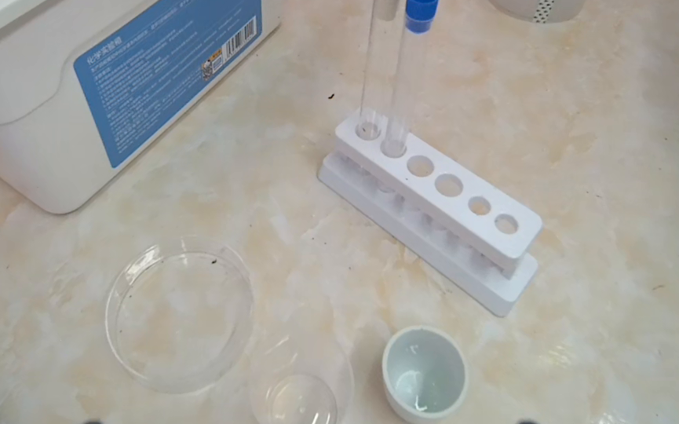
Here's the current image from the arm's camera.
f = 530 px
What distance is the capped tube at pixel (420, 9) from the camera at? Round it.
25 cm
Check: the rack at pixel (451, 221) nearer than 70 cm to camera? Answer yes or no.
yes
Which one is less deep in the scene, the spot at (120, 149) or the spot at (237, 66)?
the spot at (120, 149)
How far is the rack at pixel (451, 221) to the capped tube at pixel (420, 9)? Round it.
12 cm
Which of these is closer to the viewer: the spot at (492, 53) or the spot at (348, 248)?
the spot at (348, 248)
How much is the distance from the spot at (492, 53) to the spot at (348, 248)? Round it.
24 cm
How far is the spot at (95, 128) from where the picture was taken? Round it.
34 cm
